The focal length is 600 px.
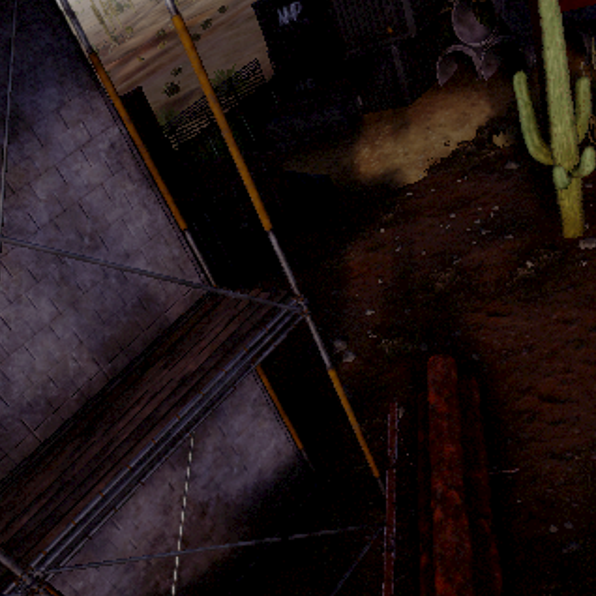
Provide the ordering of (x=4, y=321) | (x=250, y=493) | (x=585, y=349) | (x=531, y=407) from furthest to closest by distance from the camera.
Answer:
(x=585, y=349)
(x=531, y=407)
(x=250, y=493)
(x=4, y=321)

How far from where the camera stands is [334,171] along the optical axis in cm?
2163

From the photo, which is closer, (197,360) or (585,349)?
(197,360)

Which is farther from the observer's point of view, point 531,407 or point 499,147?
point 499,147

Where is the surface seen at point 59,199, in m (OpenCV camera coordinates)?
(-2.59, -1.01, 6.56)

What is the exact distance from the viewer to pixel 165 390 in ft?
20.8

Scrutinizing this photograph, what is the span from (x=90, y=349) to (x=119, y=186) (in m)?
1.90

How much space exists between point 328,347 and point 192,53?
8.81 metres

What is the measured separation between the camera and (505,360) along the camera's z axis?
36.9 ft

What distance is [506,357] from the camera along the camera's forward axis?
11.3m

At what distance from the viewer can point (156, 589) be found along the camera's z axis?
7774 millimetres

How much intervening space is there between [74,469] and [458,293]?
9622 millimetres

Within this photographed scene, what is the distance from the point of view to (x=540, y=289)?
1259cm

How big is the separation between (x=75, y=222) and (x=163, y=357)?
1784mm

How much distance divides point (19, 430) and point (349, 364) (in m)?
7.70

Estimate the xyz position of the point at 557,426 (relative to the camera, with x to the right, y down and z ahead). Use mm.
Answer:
(4051, 2087, 9593)

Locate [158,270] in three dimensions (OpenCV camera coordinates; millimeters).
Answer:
(-1756, -290, 7514)

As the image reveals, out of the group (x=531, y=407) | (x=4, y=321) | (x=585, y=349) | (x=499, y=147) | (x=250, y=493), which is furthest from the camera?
(x=499, y=147)

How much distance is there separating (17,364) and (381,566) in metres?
5.76

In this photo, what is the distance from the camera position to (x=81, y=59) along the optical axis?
21.9ft

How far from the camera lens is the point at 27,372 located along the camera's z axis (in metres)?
6.35

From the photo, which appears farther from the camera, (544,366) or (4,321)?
(544,366)

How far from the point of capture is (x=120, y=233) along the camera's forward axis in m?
7.12
